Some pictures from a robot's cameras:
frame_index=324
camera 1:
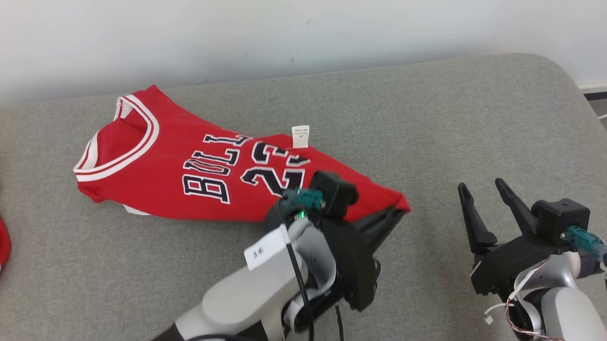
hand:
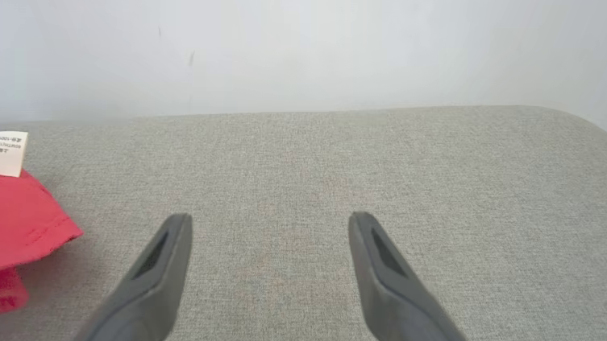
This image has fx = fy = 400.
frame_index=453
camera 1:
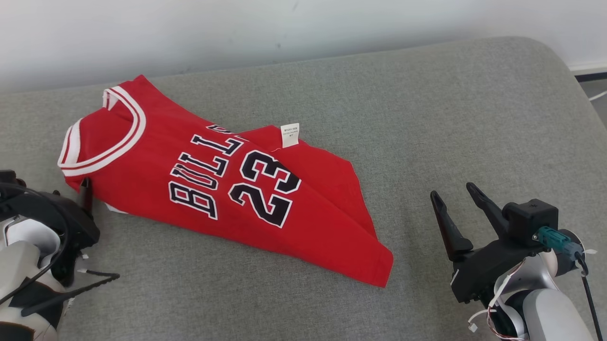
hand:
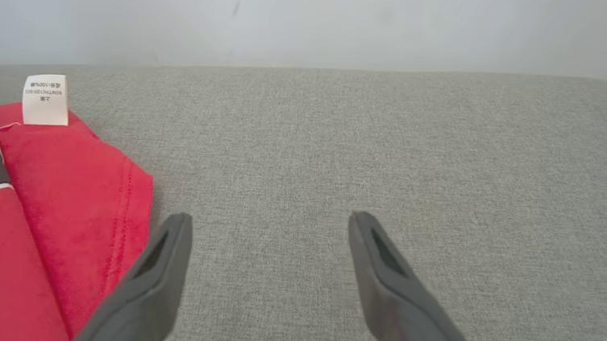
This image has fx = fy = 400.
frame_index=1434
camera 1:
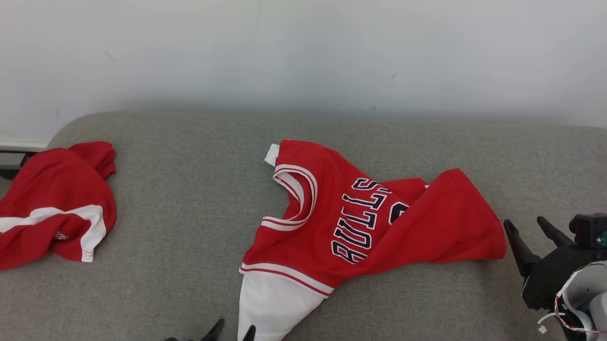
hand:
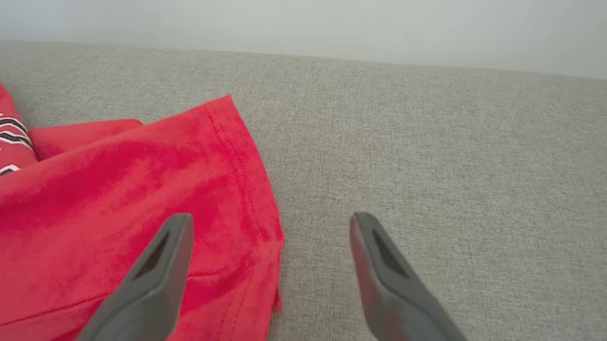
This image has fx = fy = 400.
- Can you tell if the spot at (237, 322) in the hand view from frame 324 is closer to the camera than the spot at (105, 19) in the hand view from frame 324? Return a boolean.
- true
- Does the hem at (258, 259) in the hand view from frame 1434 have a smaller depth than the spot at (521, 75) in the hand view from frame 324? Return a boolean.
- true
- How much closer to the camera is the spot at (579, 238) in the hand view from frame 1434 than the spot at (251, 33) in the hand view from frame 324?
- 27.2 centimeters
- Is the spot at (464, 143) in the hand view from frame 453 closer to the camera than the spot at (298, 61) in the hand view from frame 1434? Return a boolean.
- true
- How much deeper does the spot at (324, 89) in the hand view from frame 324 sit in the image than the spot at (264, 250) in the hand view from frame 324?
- 28.6 centimeters
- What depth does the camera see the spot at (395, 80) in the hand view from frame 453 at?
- 34.8 centimeters
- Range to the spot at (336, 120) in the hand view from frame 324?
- 37.2 centimeters
